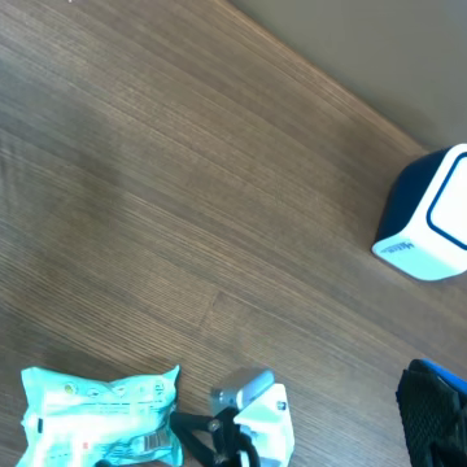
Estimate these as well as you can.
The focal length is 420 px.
Question: Using the camera on the wrist, should the hand be nudged up or down to point right at the teal packet near 95,420?
Answer: down

Question: Tell me which way, left or right, the TCP should go for the teal packet near 95,420.
Answer: left

Question: From this vantage point, how far off is the teal packet near 95,420?
Answer: 31.1cm

